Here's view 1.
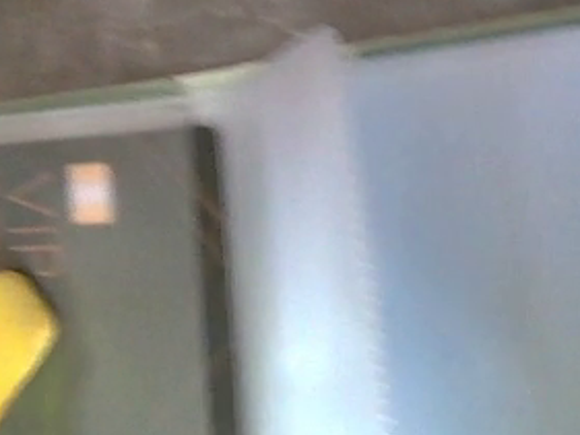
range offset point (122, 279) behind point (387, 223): 4 centimetres
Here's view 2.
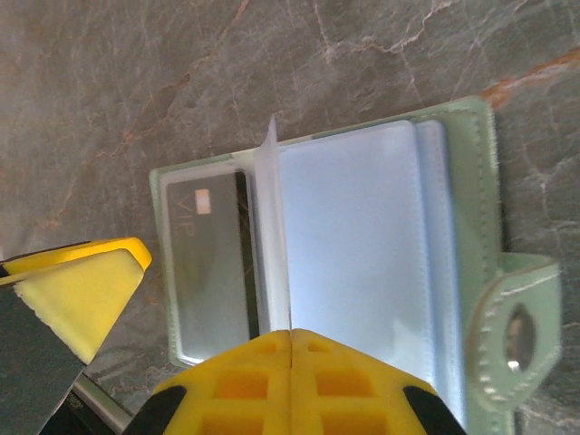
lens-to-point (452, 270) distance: 10 centimetres
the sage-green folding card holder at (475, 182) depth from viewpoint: 10 centimetres
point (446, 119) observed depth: 10 centimetres
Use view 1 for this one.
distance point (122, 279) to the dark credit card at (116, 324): 1 centimetre
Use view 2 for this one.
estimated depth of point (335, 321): 12 centimetres
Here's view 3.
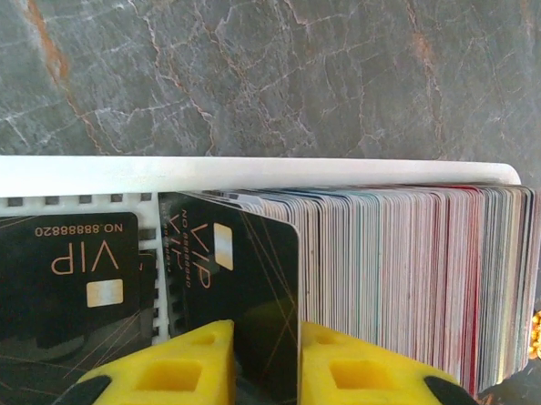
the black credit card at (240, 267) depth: 8 centimetres
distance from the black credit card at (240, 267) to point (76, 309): 7 centimetres
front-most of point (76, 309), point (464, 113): point (76, 309)
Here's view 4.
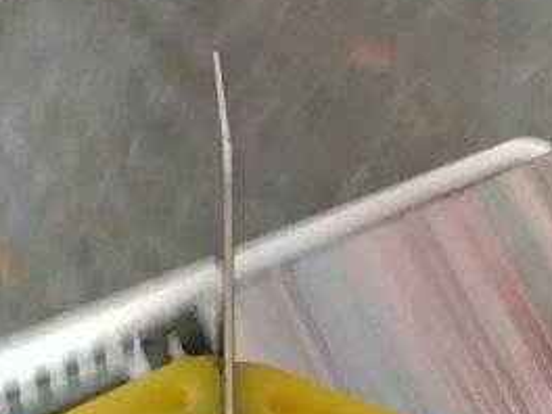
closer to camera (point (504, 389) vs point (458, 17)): point (504, 389)
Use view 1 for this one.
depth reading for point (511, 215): 10 centimetres
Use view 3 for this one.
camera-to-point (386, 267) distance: 11 centimetres
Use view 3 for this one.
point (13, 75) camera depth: 10 centimetres
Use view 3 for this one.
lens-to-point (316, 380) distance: 6 centimetres
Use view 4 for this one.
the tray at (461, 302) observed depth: 26 centimetres
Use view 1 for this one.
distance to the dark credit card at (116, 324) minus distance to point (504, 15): 5 centimetres
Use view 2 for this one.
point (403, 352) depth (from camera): 10 centimetres
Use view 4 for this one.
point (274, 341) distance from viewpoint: 23 centimetres
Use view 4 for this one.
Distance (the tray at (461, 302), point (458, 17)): 16 centimetres
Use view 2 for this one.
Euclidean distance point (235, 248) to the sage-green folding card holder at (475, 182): 9 centimetres
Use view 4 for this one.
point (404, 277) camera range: 25 centimetres
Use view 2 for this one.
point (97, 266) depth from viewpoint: 13 centimetres
